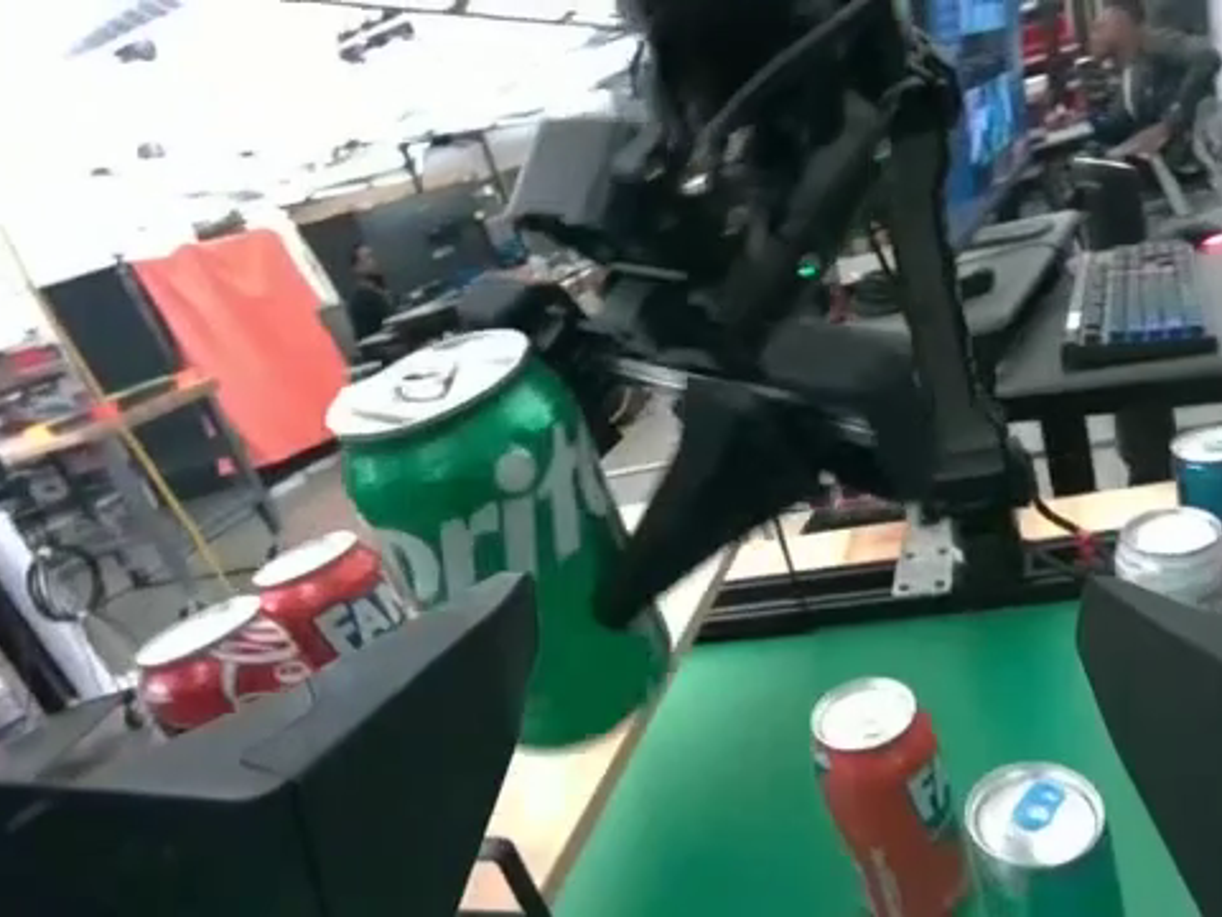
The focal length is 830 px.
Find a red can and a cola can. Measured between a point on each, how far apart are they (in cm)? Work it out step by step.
Red can: pixel (884, 780), depth ≈ 40.0 cm
Cola can: pixel (222, 661), depth ≈ 36.4 cm
Gap across the image ≈ 30.8 cm
Depth gap = 40.0 - 36.4 = 3.6 cm
Total distance = sqrt(gap across the image^2 + depth gap^2) = sqrt(30.8^2 + 3.6^2) = 31.0 cm
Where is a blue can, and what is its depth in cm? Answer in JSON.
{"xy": [1218, 449], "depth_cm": 53.9}
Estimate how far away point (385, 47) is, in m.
4.82
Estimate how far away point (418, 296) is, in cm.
418.1
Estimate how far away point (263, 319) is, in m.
5.05
